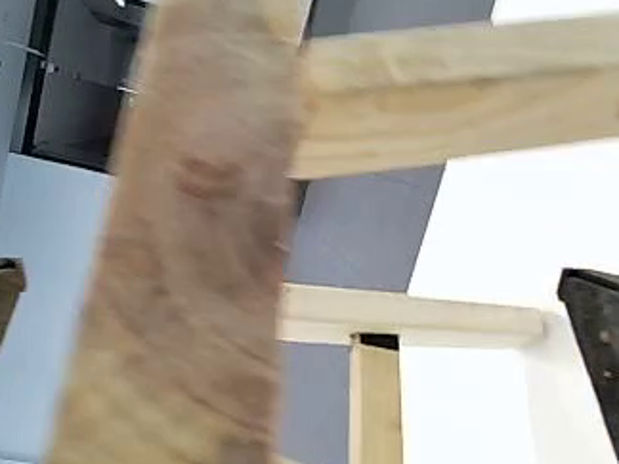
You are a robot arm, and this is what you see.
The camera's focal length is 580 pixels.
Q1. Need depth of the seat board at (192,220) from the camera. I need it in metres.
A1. 0.069 metres.

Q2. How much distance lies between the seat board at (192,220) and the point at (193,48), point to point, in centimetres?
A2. 3.0 centimetres.

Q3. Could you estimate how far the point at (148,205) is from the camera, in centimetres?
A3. 6.9 centimetres.

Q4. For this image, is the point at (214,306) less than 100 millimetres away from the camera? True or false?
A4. True.

